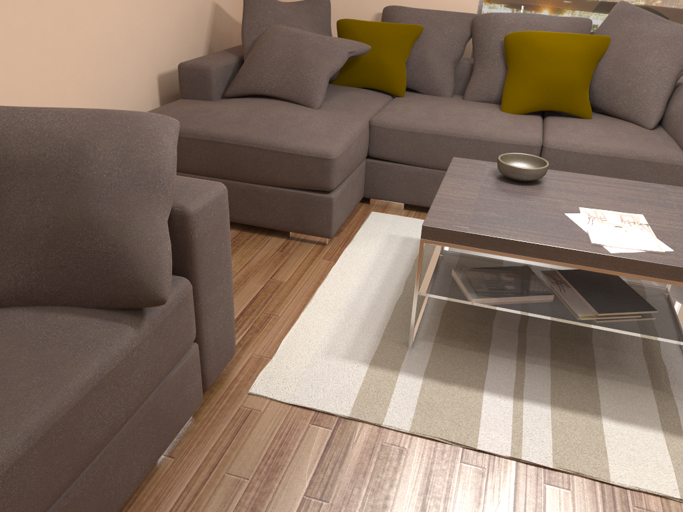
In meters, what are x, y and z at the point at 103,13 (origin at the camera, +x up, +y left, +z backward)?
(1.35, 1.33, -3.30)

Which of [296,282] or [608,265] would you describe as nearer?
[608,265]

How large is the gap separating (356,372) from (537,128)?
1994mm

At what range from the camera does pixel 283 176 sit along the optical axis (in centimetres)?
309

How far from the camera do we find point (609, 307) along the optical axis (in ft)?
7.30

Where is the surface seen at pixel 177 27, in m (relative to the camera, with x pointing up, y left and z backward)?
(1.55, 1.12, -4.01)

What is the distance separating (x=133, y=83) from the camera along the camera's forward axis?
366cm

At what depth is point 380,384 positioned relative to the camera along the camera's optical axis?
2.21m

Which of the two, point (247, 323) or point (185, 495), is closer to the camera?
point (185, 495)

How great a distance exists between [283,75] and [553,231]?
208cm

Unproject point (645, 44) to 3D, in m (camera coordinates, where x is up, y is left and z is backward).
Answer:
(1.25, -1.79, -3.48)

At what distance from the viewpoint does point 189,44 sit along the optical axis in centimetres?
420

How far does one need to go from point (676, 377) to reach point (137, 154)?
2.14m

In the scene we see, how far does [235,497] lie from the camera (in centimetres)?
174

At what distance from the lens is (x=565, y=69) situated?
357 centimetres

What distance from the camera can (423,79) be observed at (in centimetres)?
410

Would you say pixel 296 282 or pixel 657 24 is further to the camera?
pixel 657 24

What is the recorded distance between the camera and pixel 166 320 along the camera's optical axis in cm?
167

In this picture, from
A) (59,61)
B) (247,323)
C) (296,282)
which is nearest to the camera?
(247,323)

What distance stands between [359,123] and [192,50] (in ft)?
5.29

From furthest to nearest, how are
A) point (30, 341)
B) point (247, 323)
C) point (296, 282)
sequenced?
point (296, 282) → point (247, 323) → point (30, 341)

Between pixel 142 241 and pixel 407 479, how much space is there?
1.07m

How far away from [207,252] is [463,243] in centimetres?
91
